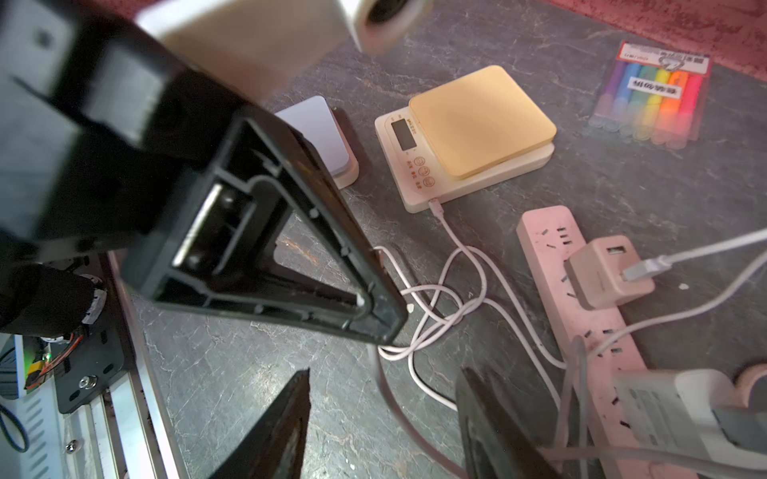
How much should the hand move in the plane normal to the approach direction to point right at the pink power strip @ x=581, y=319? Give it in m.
right by 0.159 metres; down by 0.063 metres
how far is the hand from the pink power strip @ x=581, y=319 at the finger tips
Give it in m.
0.199 metres
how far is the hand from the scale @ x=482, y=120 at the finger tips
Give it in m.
0.295 metres
